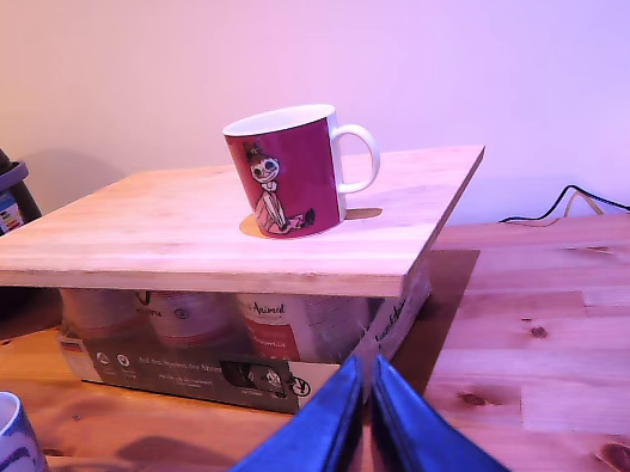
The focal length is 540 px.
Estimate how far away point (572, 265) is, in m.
0.577
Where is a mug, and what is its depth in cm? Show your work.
Pixel: (286, 153)
Edges: (244, 188), (375, 142)
Apparent size = sqrt((375 - 244)^2 + (188 - 142)^2) = 139 px
Real size ≈ 10.1 cm
Distance = focal length * real size / apparent size = 540 * 10.1 / 139 = 39.2 cm
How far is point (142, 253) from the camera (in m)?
0.436
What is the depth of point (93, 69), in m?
0.759
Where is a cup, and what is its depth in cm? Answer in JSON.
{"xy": [7, 471], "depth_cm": 30.1}
